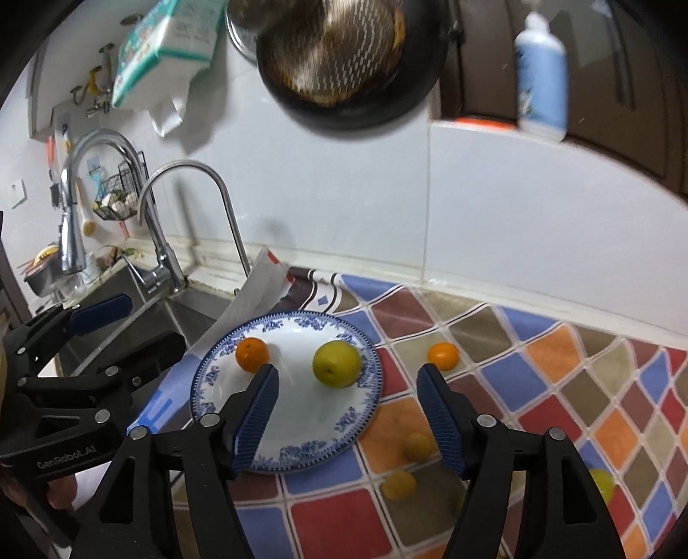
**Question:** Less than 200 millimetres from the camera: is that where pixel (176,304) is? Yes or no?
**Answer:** no

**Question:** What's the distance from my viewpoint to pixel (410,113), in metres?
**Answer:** approximately 0.229 metres

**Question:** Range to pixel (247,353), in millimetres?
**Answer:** approximately 278 millimetres

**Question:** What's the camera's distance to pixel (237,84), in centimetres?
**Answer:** approximately 27.4 centimetres

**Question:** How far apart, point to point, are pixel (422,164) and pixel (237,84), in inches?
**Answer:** approximately 11.7 inches

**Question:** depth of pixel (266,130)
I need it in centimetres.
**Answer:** approximately 30.8 centimetres

